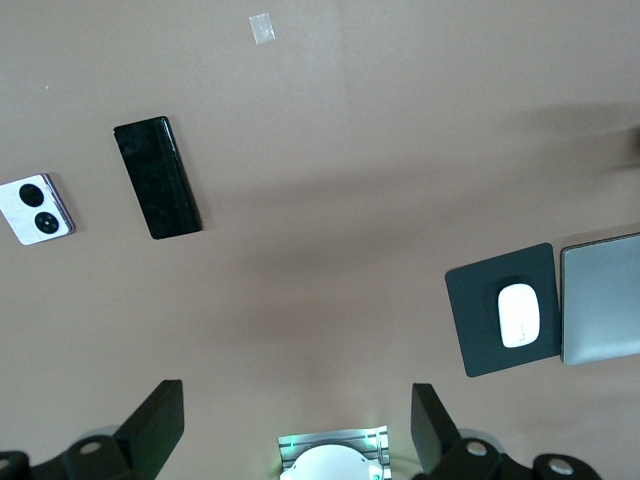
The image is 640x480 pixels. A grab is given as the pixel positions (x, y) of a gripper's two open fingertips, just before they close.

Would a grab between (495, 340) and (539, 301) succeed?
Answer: Yes

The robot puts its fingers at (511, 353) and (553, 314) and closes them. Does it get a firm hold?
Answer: No

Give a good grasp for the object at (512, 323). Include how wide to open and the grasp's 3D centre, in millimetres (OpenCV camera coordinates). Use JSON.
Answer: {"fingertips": [[490, 318], [540, 307]], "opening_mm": 78, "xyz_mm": [297, 106, 596]}

